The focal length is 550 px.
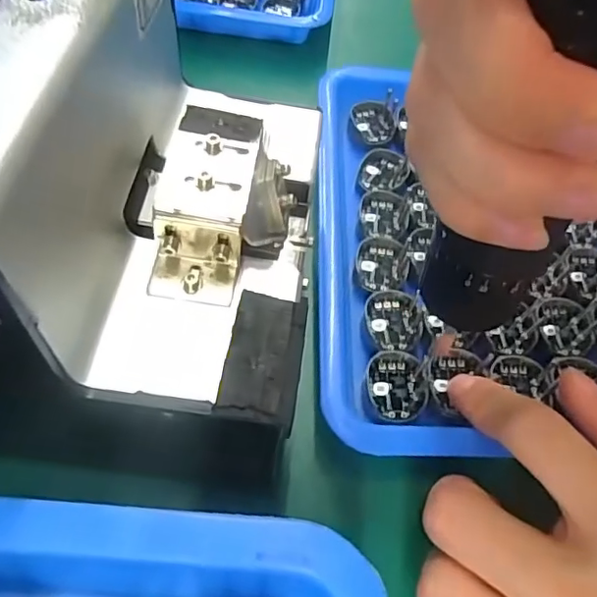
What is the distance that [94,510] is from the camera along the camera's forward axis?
0.432 ft

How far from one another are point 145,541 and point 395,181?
0.696ft

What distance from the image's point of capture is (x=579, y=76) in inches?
4.01

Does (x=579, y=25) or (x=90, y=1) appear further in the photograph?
(x=90, y=1)

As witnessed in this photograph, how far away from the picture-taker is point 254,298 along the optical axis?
16.5cm

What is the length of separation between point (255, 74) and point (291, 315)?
0.240 meters

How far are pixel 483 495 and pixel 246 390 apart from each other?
0.283ft

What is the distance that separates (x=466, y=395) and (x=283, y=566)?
0.114 m

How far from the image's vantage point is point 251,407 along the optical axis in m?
0.149

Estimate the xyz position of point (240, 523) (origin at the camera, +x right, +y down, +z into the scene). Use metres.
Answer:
(-0.013, 0.050, 0.132)

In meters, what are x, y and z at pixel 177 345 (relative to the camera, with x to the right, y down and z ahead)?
(-0.034, 0.012, 0.158)

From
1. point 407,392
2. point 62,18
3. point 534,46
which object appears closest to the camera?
point 534,46

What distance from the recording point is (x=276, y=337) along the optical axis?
16.1 cm

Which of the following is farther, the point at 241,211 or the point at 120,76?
the point at 120,76

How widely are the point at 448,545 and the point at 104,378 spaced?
0.113 meters

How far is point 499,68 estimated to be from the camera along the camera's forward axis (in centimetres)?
10.4

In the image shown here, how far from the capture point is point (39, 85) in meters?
0.112

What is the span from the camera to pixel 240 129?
168mm

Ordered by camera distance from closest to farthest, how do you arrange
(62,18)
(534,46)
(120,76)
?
(534,46)
(62,18)
(120,76)

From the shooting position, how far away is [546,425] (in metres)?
0.182

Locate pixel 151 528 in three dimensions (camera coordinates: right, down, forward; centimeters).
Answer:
(-3.3, 5.0, 13.0)

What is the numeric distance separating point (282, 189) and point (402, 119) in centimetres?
15.3

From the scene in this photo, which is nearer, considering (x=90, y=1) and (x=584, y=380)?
(x=90, y=1)
